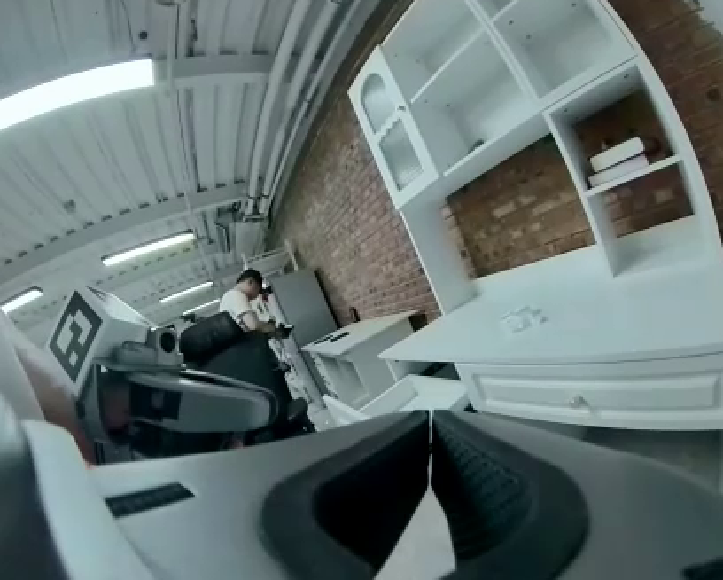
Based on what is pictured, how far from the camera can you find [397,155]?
1.046 metres

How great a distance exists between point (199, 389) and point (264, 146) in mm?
2741

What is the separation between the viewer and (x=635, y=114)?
45.3 cm

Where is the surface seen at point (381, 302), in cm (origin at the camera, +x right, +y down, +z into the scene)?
(16.2, 10.2, 218.8)

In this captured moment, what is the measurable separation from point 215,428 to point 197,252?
4928 millimetres

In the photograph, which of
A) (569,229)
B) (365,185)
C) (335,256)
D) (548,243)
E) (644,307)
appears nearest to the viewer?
(644,307)

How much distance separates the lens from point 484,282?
1.148m

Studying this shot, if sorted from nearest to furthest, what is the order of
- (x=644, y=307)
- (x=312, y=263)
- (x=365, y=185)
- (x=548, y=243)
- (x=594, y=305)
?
(x=644, y=307)
(x=594, y=305)
(x=548, y=243)
(x=365, y=185)
(x=312, y=263)

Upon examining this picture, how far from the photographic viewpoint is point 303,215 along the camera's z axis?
9.813 feet

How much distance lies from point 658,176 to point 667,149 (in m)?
0.091

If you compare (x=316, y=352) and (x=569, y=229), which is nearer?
(x=569, y=229)

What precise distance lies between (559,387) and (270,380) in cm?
129.5

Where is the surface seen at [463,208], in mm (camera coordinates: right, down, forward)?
(482, -399, 1199)

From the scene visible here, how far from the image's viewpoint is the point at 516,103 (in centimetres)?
74.1

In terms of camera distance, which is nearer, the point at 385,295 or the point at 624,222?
the point at 624,222

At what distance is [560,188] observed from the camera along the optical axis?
0.773m

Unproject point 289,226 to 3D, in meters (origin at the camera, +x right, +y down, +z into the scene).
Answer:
(-0.947, -0.814, 3.509)

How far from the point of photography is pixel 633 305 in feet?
1.172

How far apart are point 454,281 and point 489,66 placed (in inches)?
35.66

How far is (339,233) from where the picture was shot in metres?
2.402

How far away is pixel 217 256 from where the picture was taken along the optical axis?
440.3 centimetres

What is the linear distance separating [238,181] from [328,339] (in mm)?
2533

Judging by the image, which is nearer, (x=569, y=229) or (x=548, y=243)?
(x=569, y=229)
